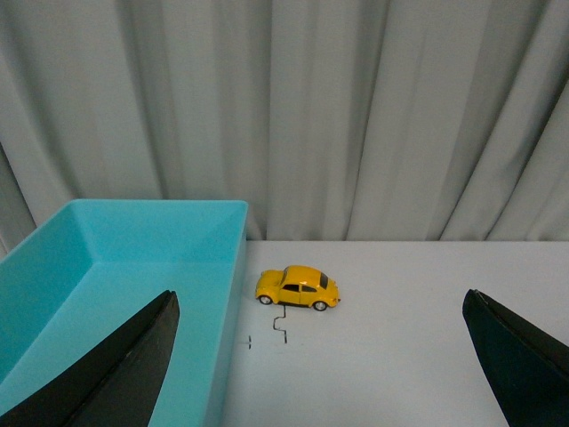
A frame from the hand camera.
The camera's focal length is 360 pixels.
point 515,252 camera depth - 55.4 centimetres
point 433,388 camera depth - 36.1 centimetres
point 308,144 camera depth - 47.4 centimetres
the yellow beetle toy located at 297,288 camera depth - 43.3 centimetres
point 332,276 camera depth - 49.9 centimetres
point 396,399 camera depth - 35.1 centimetres
